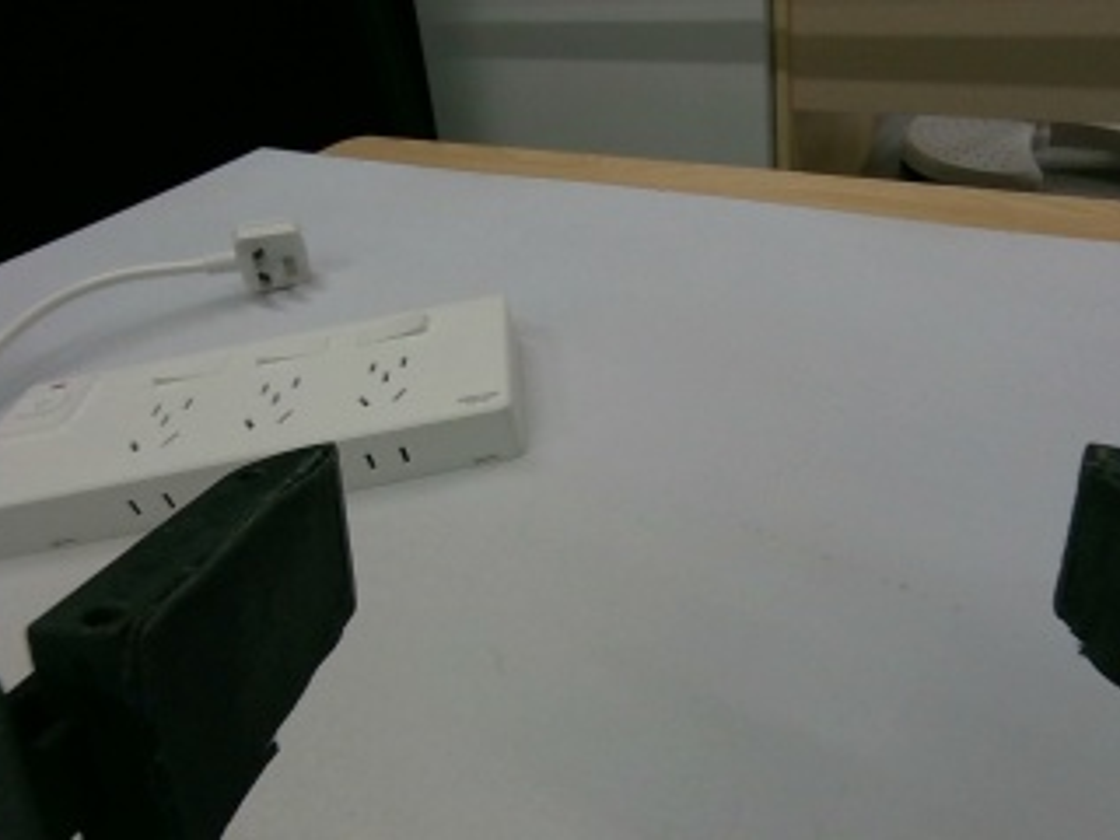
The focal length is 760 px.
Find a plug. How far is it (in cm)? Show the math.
Pixel: (271, 239)
Edges: (235, 262), (304, 248)
Size in the image = sqrt((304 - 235)^2 + (262 - 248)^2) = 70 px
Physical size ≈ 3.6 cm
Depth = focal length * physical size / size in the image = 760 * 3.6 / 70 = 39.1 cm
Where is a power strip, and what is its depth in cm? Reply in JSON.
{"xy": [117, 442], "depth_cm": 28.6}
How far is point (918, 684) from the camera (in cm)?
19.5
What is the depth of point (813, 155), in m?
1.617
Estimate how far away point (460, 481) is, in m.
0.280
